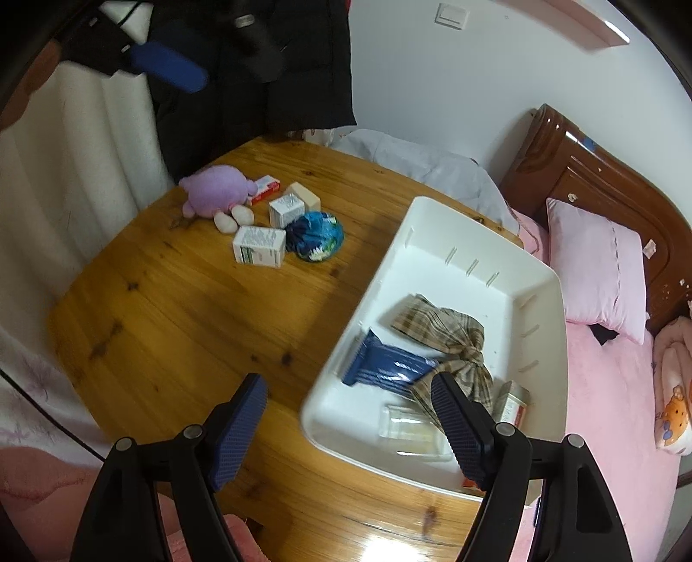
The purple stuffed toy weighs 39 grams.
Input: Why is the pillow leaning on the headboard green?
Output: It isn't green; it's pink.
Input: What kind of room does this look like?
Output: It looks like a bedroom, with a bed beside a wooden table.
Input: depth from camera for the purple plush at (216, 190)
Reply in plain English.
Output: From the look of it, the purple plush at (216, 190) is 32.9 cm from the camera.
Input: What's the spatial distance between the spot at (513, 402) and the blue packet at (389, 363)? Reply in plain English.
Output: distance from the spot at (513, 402) to the blue packet at (389, 363) is roughly 15.0 cm
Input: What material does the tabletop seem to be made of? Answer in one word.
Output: Wood
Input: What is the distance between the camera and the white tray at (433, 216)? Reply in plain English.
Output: The estimated depth of the white tray at (433, 216) from the camera is 32.6 cm.
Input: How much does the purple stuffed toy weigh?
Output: 39 grams
